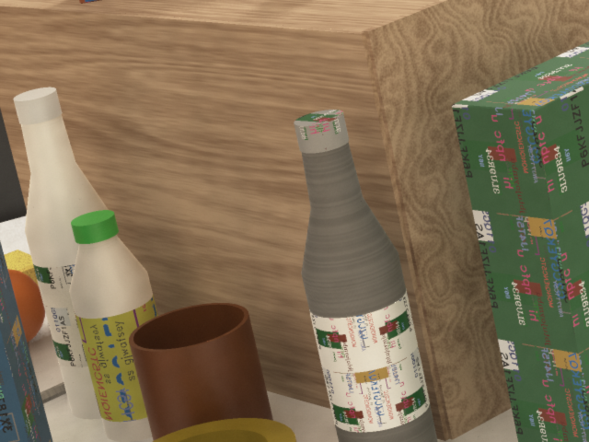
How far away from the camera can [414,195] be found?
1436 mm

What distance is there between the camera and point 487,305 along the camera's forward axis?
1483mm

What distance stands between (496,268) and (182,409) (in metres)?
0.23

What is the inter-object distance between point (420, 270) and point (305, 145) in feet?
0.40

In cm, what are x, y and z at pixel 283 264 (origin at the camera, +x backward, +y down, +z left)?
(-155.3, 2.9, 0.7)

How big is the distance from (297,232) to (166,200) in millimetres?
149

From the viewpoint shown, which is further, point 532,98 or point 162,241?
point 162,241

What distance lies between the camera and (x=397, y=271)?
140.0cm

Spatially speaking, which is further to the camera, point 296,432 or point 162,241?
point 162,241

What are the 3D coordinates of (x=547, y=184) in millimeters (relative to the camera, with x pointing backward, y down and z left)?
(-1327, -21, -143)

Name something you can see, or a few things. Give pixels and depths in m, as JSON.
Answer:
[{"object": "bottle", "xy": [358, 298], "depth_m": 1.387}]

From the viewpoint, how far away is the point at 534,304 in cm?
137.1

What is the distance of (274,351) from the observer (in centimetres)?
160.0

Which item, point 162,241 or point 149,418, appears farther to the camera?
point 162,241

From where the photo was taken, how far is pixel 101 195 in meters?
1.71

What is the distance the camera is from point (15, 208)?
2.19 meters

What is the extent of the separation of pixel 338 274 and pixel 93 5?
37.1 cm

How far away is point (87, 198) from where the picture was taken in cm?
161.1
